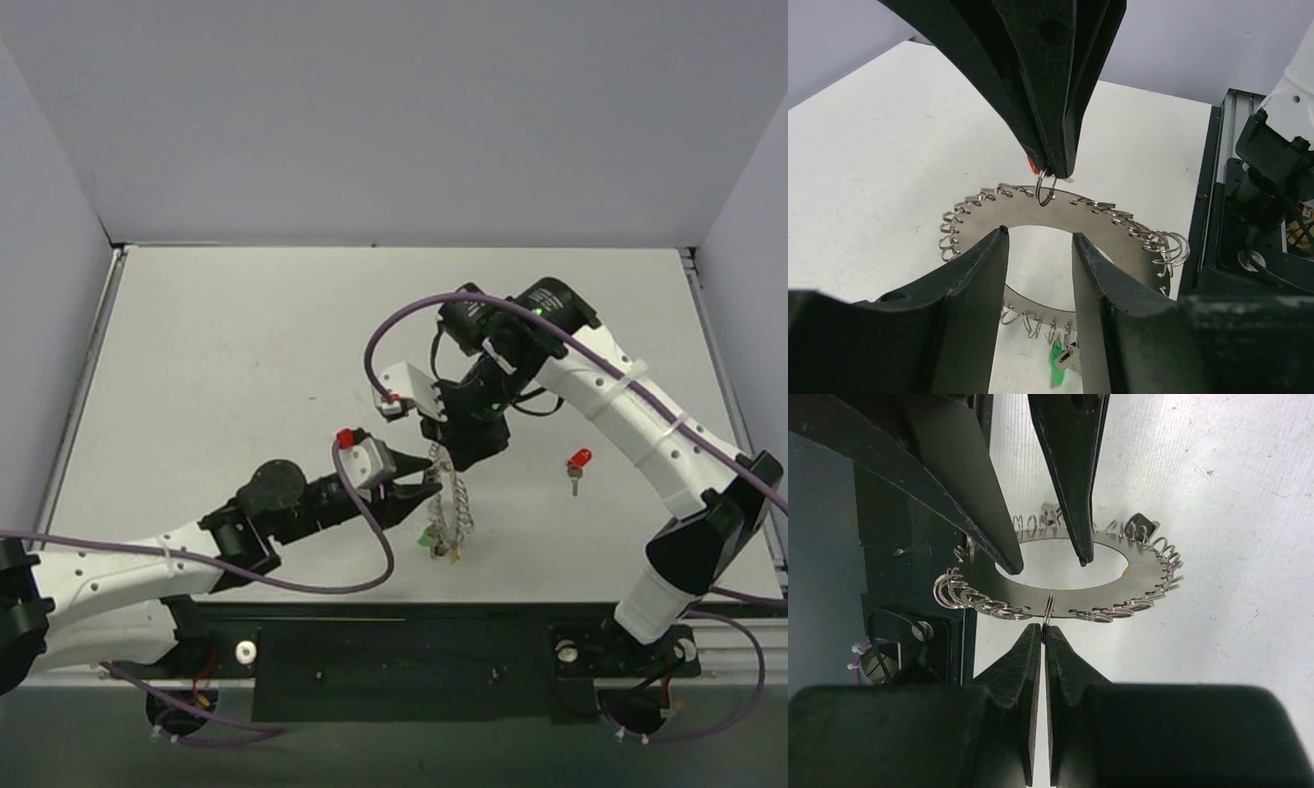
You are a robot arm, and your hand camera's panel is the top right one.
Prompt: Right or left: which way to slide the gripper toward the green key at column 1058, row 376? Tell me briefly.
Response: Hmm, right.

